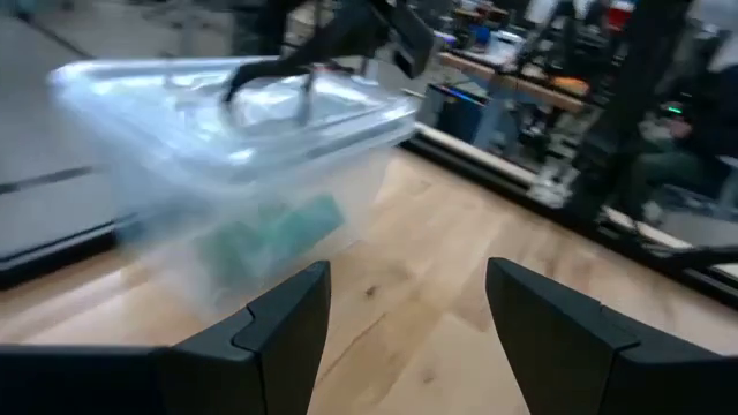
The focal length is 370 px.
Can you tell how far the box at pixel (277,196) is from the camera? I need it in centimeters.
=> 24.5 cm
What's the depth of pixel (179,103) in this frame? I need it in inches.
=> 11.2 in
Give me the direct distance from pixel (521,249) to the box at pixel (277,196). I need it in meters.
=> 0.381 m
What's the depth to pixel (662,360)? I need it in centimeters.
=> 5.3 cm
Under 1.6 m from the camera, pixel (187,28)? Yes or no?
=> No
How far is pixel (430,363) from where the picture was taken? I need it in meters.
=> 0.322 m
